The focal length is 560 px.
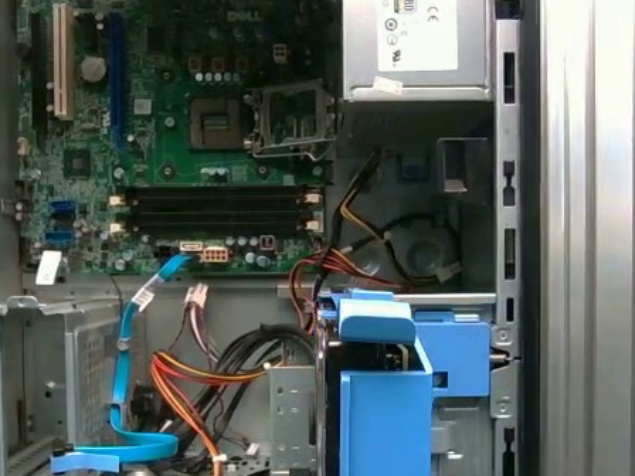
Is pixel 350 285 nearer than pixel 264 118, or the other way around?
pixel 350 285

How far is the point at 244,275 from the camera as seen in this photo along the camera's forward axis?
0.45m

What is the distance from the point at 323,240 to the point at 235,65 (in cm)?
15.2

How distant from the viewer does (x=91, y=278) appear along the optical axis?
44.8 centimetres

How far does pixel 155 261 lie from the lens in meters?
0.44

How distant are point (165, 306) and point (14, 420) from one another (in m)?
0.14

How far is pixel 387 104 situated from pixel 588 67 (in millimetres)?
250

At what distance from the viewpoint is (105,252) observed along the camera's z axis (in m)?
0.45

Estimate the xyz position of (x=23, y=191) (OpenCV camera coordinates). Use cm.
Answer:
(-23.0, -3.6, 44.1)

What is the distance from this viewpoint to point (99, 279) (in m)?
0.45

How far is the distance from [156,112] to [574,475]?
1.484ft

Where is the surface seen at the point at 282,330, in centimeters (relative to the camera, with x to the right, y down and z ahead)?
(-2.4, 6.6, 39.2)

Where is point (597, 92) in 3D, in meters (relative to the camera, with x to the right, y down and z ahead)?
(0.230, -0.119, 0.465)

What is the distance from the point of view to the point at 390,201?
454 mm

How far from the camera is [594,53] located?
0.47m

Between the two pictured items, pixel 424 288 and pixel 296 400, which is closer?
pixel 296 400

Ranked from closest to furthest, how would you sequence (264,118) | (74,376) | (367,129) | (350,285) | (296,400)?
(296,400)
(74,376)
(367,129)
(350,285)
(264,118)

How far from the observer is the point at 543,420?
290mm

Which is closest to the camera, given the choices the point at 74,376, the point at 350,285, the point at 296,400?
the point at 296,400

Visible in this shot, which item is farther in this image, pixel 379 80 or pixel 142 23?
pixel 142 23

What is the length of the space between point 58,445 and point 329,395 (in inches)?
8.35

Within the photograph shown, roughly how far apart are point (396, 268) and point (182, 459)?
0.20 m

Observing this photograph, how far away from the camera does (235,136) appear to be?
0.45 metres
